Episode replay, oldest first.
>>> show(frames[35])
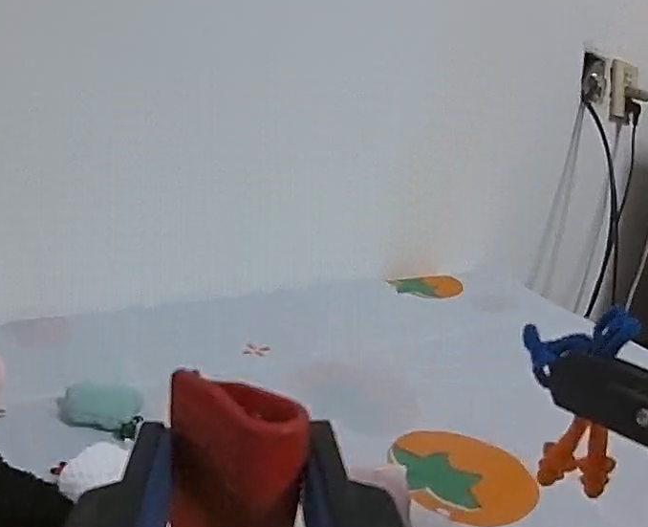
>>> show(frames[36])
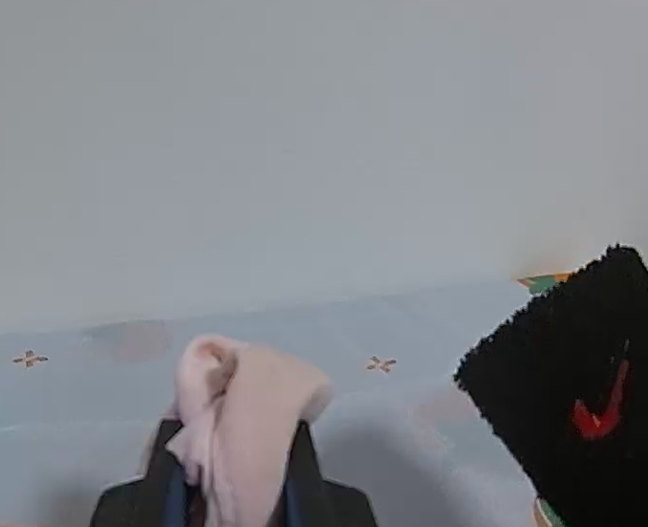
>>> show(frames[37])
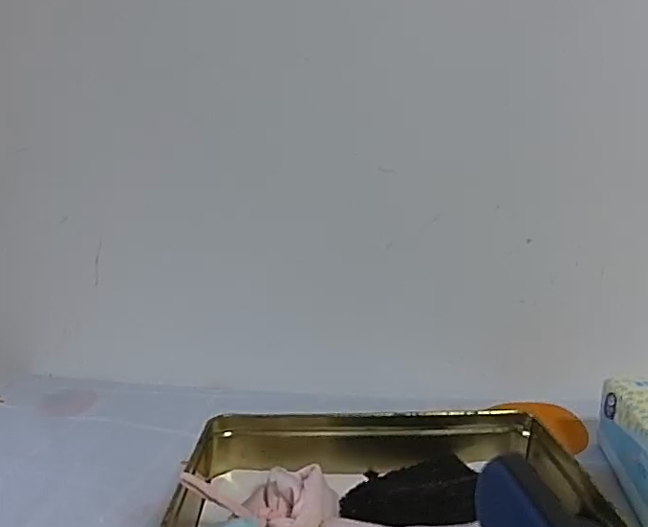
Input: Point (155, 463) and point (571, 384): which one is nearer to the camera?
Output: point (155, 463)
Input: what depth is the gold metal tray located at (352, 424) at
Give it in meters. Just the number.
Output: 0.326
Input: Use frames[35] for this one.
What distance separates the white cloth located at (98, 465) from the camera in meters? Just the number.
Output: 0.209
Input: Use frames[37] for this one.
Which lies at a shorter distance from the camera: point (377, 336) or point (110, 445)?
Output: point (110, 445)
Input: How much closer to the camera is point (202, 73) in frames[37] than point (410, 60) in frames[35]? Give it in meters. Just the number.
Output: 0.097
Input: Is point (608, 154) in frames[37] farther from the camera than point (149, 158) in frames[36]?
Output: yes
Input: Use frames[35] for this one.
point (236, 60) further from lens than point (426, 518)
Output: yes
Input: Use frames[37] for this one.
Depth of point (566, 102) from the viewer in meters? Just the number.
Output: 0.414
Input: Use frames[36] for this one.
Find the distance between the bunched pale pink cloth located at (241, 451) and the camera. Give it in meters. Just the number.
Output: 0.101
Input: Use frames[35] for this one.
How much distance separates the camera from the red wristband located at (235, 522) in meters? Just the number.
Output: 0.107
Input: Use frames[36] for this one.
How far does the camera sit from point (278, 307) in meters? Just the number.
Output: 0.437
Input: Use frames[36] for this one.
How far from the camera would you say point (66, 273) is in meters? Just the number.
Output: 0.358
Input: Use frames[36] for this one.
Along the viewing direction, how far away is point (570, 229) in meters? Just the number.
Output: 0.550
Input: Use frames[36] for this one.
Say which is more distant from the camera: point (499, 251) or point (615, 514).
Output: point (499, 251)
